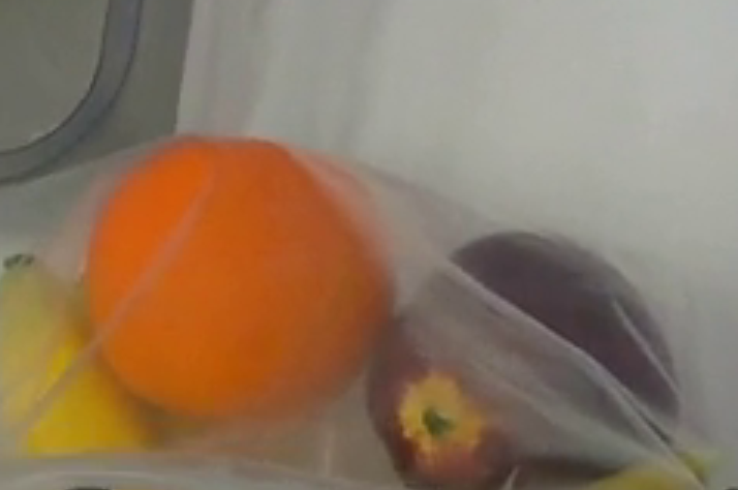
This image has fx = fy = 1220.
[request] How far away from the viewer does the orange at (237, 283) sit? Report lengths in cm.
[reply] approximately 27.7 centimetres
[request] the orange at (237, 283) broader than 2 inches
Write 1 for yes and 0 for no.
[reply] 1
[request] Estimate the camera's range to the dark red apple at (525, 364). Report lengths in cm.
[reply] approximately 28.6 centimetres
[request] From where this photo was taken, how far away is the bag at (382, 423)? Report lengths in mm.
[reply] approximately 284 millimetres
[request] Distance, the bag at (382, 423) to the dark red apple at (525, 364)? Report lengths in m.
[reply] approximately 0.036 metres
